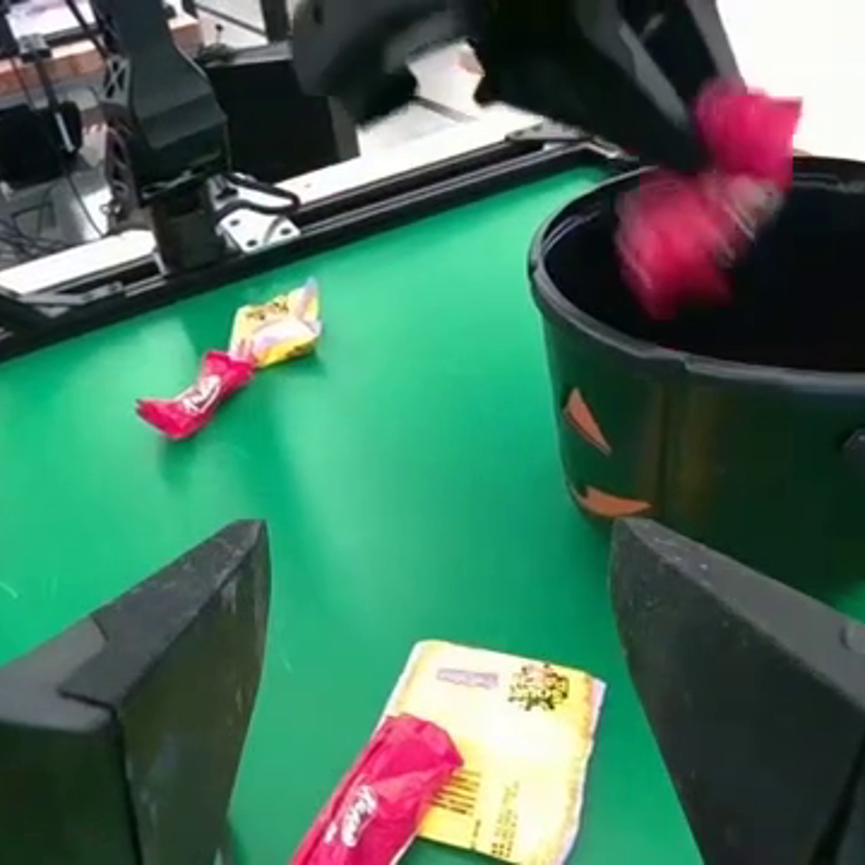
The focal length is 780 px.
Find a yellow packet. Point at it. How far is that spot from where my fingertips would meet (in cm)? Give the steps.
Where the fingertips would meet: at (442, 560), depth ≈ 10.9 cm
Yellow packet: at (277, 327), depth ≈ 53.2 cm
Forward = object depth − fingertip depth = 53.2 − 10.9 = 42.3 cm
Right of the fingertips ≈ -7.2 cm
Down from the fingertips ≈ -8.6 cm
Straight-line distance = √(forward² + right² + down²) = √(42.3² + (-7.2)² + (-8.6)²) = 43.8 cm
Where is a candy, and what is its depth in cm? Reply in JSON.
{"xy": [181, 416], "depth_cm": 47.5}
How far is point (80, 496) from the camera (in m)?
0.456
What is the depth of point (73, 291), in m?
0.645
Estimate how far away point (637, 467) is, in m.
0.284
